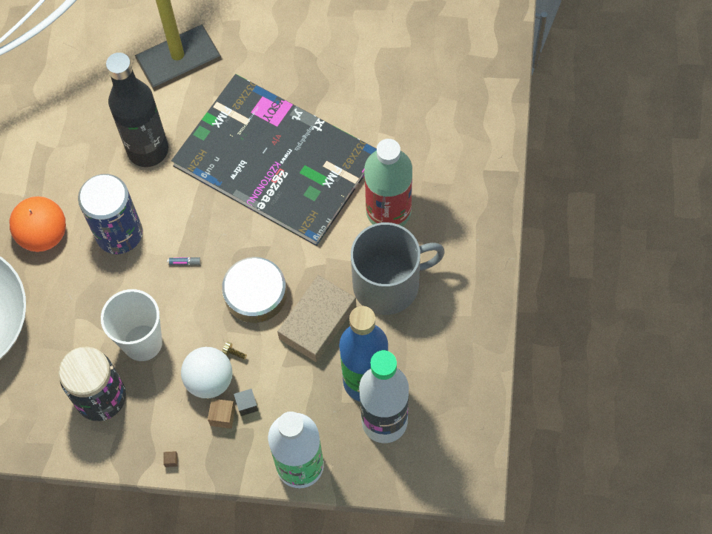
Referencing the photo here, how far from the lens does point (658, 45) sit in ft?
9.347

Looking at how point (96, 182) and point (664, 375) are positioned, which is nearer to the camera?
point (96, 182)

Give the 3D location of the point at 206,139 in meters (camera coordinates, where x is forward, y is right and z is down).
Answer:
(1.950, -0.211, -0.179)

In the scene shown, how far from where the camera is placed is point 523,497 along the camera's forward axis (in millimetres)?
2488

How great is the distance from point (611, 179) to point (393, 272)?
3.226 ft

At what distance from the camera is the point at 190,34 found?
2022 mm

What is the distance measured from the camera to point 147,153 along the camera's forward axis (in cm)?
192.0

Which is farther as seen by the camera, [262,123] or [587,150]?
[587,150]

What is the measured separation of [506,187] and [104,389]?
2.039 ft

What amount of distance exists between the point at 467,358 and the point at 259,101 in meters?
0.477

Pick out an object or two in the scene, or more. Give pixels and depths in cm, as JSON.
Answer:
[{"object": "bolt", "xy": [232, 351], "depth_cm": 183.0}, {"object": "cup", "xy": [133, 323], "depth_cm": 184.7}]

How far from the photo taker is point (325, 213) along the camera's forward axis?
190.1 centimetres

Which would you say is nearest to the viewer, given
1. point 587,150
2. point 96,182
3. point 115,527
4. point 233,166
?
point 96,182

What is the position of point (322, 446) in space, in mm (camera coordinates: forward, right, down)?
(1790, -43, 232)

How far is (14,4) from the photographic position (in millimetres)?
2067

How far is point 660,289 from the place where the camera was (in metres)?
2.638

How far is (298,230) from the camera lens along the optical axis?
1.892 m

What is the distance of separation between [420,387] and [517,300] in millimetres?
181
